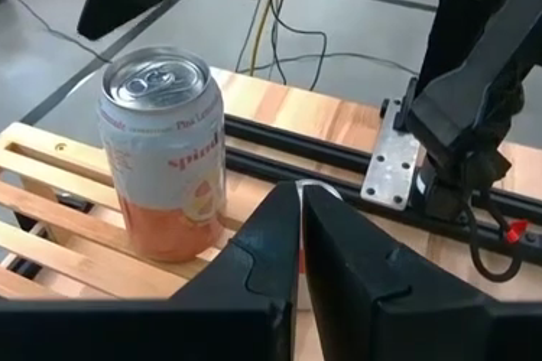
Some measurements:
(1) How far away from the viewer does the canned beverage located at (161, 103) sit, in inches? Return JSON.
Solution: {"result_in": 9.0}
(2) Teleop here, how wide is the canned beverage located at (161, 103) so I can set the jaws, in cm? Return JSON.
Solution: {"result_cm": 6.2}
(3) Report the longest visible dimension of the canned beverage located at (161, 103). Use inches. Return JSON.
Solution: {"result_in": 5.1}
